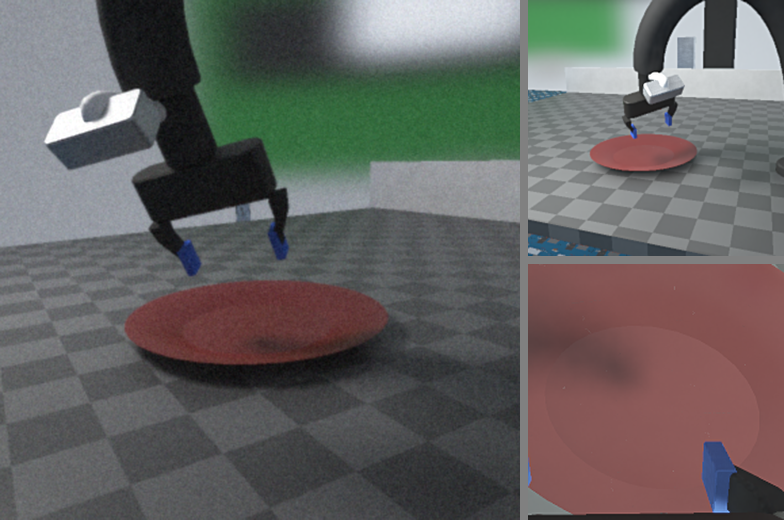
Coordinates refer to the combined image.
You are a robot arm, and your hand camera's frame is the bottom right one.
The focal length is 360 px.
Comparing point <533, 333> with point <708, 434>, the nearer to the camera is point <533, 333>.
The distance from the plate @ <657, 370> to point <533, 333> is seven centimetres.
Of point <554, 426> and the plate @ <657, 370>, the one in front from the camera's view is the plate @ <657, 370>.
